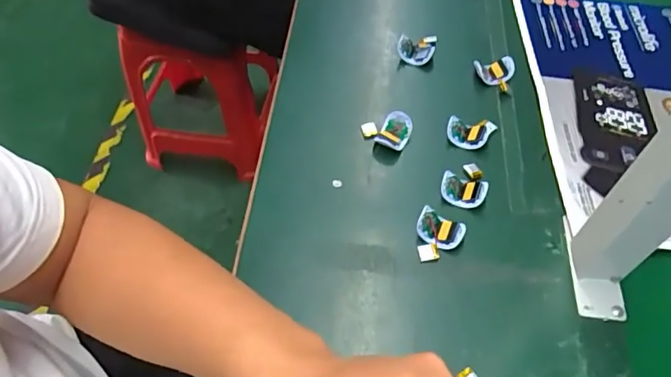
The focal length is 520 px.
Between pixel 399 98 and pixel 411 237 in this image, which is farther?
pixel 399 98

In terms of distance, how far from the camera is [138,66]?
47.47 inches

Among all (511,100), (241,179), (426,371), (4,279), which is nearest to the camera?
(426,371)

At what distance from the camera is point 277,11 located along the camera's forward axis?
3.428ft

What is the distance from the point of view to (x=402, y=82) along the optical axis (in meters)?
0.614

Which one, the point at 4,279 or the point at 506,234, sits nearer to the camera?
the point at 4,279

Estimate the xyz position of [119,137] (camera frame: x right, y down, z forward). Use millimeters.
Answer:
(-658, -155, 1576)

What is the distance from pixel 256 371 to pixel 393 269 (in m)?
0.190

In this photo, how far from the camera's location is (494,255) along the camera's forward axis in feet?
1.546

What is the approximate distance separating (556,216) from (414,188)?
0.136 m

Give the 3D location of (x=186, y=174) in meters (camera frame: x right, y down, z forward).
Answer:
(-0.435, -0.040, 1.506)

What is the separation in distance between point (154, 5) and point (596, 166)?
0.864m

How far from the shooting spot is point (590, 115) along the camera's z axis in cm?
56.5

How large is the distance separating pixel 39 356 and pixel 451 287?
336 millimetres

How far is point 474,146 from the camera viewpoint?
1.757 feet

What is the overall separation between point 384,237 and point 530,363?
0.523 ft

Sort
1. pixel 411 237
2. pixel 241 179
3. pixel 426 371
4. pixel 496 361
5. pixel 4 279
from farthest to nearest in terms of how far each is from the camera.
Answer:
pixel 241 179, pixel 411 237, pixel 496 361, pixel 4 279, pixel 426 371

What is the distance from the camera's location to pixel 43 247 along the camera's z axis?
319mm

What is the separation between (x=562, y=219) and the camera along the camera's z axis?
1.596ft

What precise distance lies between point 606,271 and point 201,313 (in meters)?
0.330

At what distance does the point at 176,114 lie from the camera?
1.627 m

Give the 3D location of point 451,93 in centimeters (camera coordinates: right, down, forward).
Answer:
(13.4, -11.0, 59.4)

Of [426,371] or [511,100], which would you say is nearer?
[426,371]
